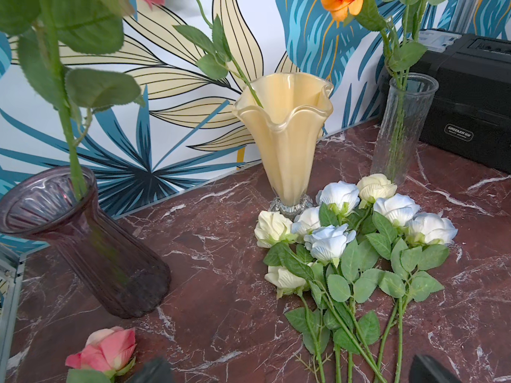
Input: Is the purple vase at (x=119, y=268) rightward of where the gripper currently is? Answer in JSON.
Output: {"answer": false}
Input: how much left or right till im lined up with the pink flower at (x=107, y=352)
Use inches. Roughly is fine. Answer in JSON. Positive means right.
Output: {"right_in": -9}
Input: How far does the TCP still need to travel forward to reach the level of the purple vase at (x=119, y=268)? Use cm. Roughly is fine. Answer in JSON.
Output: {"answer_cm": 21}
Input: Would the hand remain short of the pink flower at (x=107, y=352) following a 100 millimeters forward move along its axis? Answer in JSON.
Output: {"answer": true}
